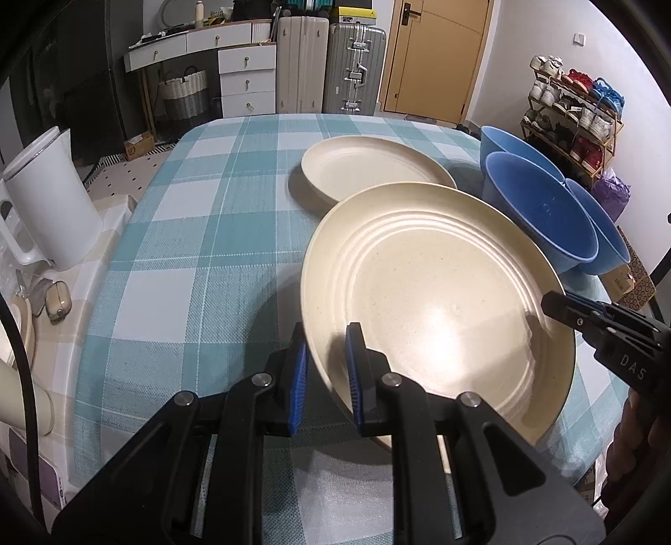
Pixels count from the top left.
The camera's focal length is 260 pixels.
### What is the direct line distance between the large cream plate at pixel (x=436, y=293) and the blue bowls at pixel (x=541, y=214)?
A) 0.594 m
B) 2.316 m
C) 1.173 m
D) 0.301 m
D

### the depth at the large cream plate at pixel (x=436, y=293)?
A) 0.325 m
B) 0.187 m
B

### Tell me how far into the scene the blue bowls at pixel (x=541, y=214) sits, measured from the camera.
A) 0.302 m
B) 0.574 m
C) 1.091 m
A

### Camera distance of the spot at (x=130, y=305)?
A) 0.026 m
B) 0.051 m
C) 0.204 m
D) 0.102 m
C

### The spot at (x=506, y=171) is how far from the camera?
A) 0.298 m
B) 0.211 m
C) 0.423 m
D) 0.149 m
A

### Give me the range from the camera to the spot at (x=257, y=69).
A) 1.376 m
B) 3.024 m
A

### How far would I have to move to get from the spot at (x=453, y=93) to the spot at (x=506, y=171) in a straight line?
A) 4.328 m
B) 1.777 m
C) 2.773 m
C

